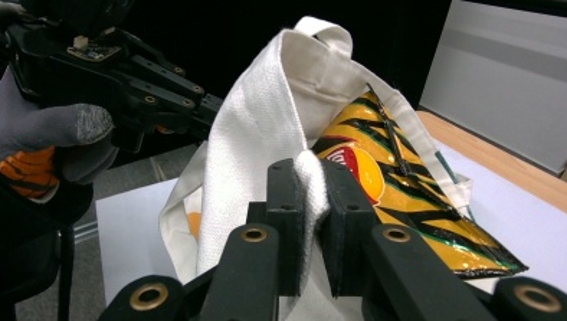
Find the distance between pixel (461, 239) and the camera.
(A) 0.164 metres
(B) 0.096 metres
A
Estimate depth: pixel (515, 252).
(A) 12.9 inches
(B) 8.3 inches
A
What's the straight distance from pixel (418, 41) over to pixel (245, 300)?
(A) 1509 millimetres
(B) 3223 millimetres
A
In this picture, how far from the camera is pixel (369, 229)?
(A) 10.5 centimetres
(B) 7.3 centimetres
B
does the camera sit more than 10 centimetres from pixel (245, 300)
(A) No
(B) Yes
A
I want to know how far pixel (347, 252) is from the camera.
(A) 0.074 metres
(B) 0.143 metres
A
